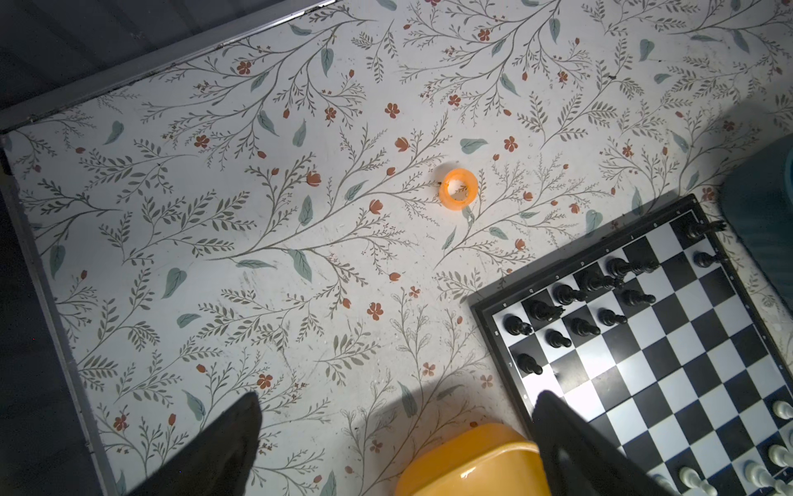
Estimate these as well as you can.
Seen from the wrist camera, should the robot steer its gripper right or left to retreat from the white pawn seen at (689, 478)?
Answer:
left
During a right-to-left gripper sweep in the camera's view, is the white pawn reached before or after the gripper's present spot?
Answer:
before
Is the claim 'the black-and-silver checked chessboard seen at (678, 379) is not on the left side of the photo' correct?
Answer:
yes
